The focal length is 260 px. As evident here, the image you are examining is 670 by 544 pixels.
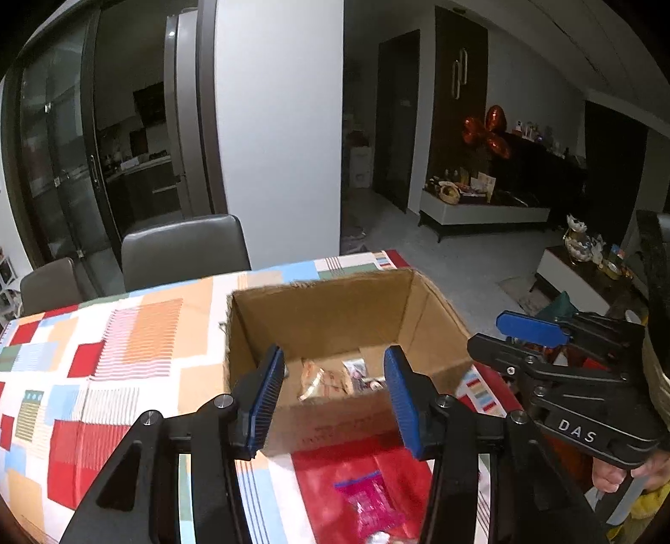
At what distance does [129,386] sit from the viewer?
1.001ft

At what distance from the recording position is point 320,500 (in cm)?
21.0

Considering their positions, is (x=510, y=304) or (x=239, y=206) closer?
(x=239, y=206)

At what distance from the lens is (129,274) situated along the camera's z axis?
1.776 ft

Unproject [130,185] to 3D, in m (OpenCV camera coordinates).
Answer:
(-2.523, -1.111, 2.384)

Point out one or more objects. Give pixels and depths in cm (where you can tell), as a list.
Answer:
- pink snack packet (371, 502): 19.2 cm
- table (103, 358)
- open cardboard box (337, 311): 32.9 cm
- white wall pillar (277, 124): 105.6 cm

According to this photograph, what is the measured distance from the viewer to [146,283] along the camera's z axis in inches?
21.88

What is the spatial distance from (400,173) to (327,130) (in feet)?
6.021

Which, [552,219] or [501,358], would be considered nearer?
[501,358]

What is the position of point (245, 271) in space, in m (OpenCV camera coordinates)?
(-0.203, -0.003, 0.573)

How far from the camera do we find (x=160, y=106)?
7.370ft

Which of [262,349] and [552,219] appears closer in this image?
[262,349]

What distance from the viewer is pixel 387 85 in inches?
97.99

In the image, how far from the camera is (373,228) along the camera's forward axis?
241.8 centimetres

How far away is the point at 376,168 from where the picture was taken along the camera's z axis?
327.5cm

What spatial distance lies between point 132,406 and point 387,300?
1.407ft

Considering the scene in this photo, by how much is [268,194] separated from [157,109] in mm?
2749

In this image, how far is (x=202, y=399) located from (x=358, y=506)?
0.257 m
